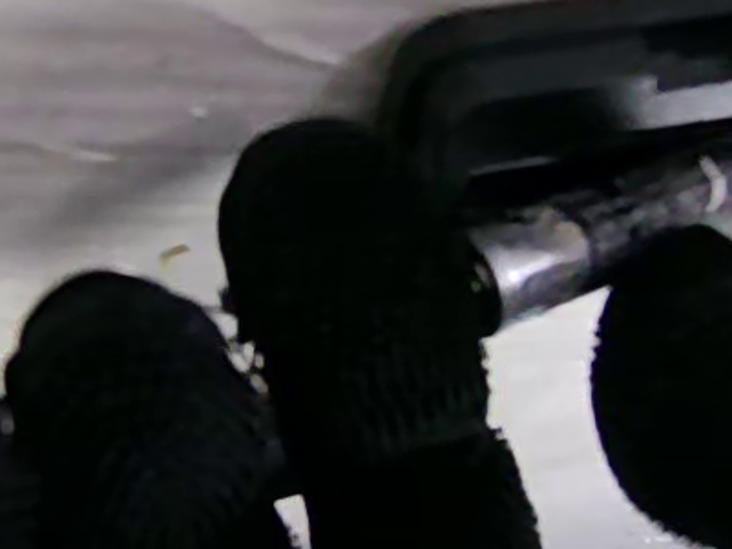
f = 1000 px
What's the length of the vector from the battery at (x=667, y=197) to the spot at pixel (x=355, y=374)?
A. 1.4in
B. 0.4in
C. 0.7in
A.
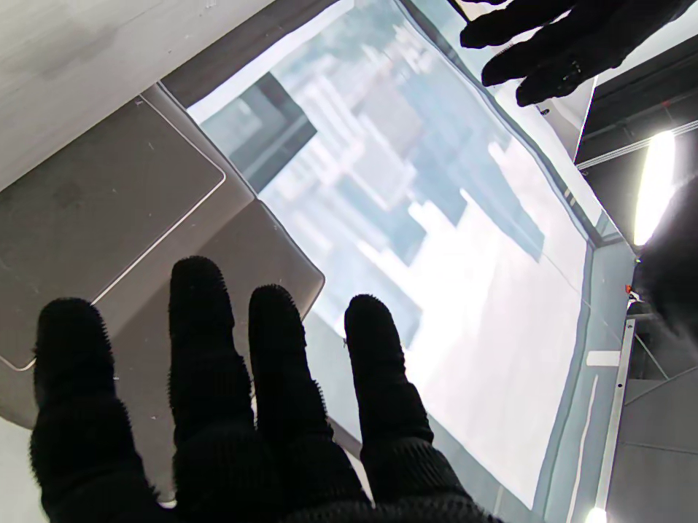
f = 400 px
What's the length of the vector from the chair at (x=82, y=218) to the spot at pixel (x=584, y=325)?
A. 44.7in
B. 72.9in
A.
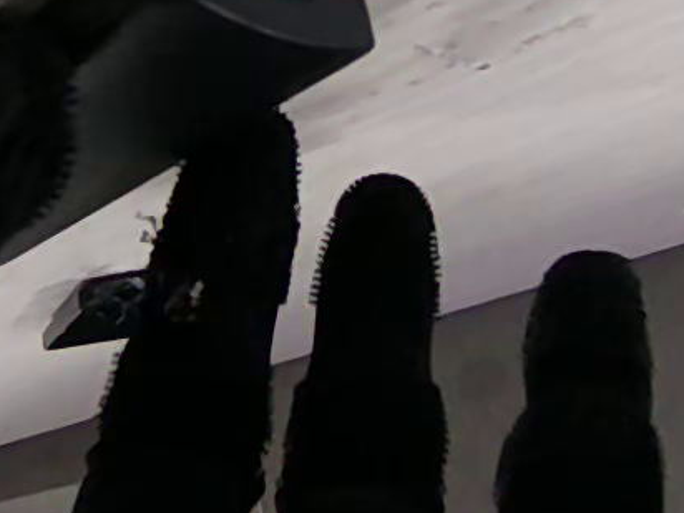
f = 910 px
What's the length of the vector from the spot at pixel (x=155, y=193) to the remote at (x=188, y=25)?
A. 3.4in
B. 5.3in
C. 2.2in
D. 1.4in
A.
